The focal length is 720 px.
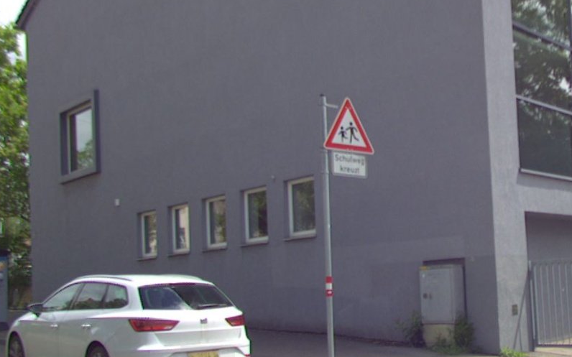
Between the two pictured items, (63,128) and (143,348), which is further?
(63,128)

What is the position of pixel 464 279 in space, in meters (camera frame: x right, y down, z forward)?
(2.98, 1.63, 11.66)

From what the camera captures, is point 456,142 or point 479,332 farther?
point 456,142

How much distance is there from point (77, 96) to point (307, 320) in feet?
41.1

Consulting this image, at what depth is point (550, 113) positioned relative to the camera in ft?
53.6

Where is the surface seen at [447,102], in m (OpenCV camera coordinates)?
(2.76, -1.27, 12.15)

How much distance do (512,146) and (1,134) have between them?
26.5 m

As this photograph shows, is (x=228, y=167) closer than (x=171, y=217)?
Yes

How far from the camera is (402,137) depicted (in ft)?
42.5

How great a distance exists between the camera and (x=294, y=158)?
15295mm

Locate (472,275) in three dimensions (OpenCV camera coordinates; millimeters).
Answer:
(3056, 1532, 11457)

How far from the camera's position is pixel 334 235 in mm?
14200

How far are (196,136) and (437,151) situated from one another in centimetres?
773

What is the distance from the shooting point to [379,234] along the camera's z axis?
13.2m

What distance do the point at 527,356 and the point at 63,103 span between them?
18.1m

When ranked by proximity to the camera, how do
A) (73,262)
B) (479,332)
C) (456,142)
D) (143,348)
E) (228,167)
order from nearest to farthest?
(143,348)
(479,332)
(456,142)
(228,167)
(73,262)

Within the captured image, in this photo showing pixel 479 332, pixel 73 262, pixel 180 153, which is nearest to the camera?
pixel 479 332

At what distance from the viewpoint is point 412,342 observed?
39.1 feet

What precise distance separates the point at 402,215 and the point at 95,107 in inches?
494

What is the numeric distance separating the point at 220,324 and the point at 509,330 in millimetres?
4964

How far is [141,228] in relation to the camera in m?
20.5

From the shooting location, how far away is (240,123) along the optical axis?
16907 millimetres

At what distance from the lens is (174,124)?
754 inches
